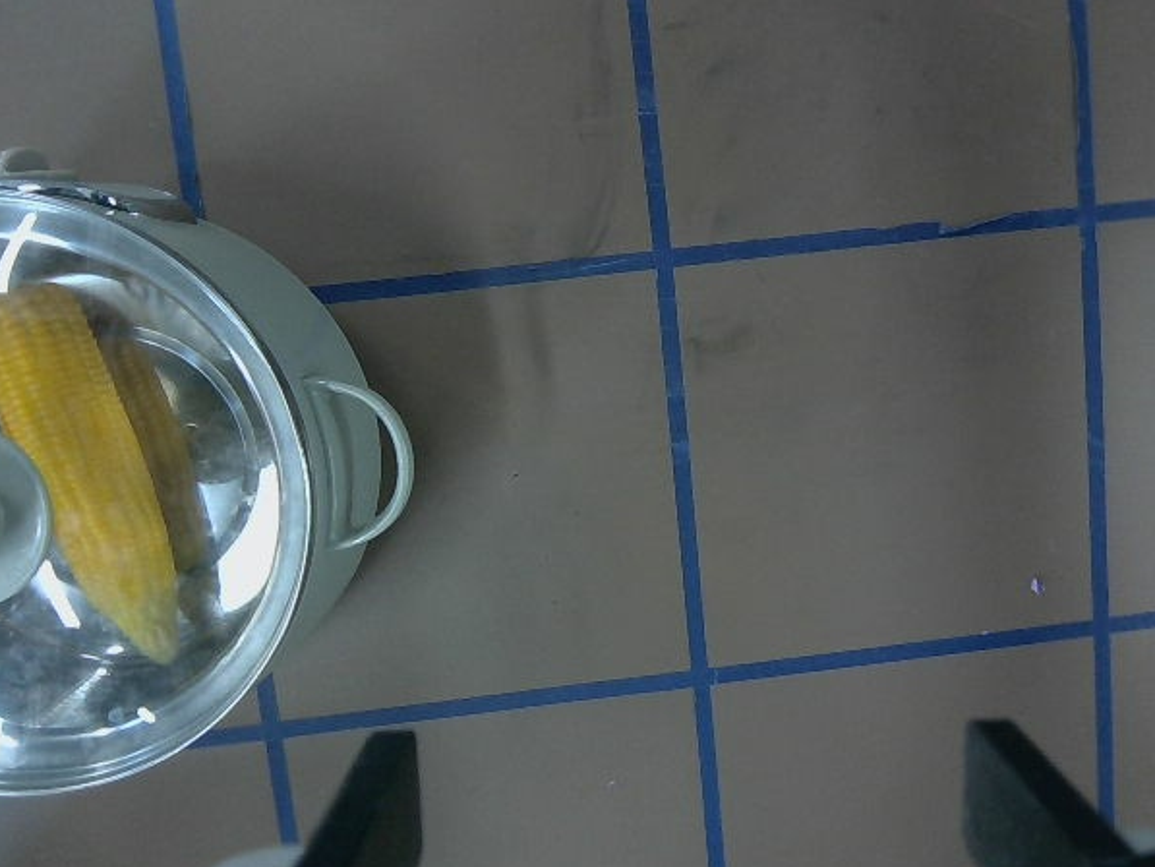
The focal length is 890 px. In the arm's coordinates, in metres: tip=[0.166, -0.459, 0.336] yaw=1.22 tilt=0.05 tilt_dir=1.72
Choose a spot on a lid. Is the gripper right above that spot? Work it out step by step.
Lid: at (146, 422)
Where the gripper would land: (614, 475)
Offset right in the picture ≈ -0.221 m
Offset up in the picture ≈ 0.039 m
Picture right, in the arm's axes = (cos(yaw), sin(yaw)) = (cos(1.22), sin(1.22)) = (0.344, 0.939)
Picture up, in the arm's axes = (-sin(yaw), cos(yaw)) = (-0.939, 0.344)
Move = offset right × picture right + offset up × picture up = -0.221 × (0.344, 0.939) + 0.039 × (-0.939, 0.344) = (-0.113, -0.194) m
Goal = tip + move = (0.166, -0.459) + (-0.113, -0.194) = (0.053, -0.653) m
Length of the move = √((-0.113)² + (-0.194)²) = 0.225 m
Lined up (within 0.02 m)? 0.225 ≥ 0.02, so no
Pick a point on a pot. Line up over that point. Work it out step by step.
Pot: at (275, 417)
Where the gripper would land: (614, 475)
Offset right in the picture ≈ -0.137 m
Offset up in the picture ≈ 0.046 m
Picture right, in the arm's axes = (cos(yaw), sin(yaw)) = (cos(1.22), sin(1.22)) = (0.344, 0.939)
Picture up, in the arm's axes = (-sin(yaw), cos(yaw)) = (-0.939, 0.344)
Move = offset right × picture right + offset up × picture up = -0.137 × (0.344, 0.939) + 0.046 × (-0.939, 0.344) = (-0.090, -0.113) m
Goal = tip + move = (0.166, -0.459) + (-0.090, -0.113) = (0.076, -0.572) m
Length of the move = √((-0.090)² + (-0.113)²) = 0.144 m
Already lined up (within 0.02 m)? 0.144 ≥ 0.02, so no
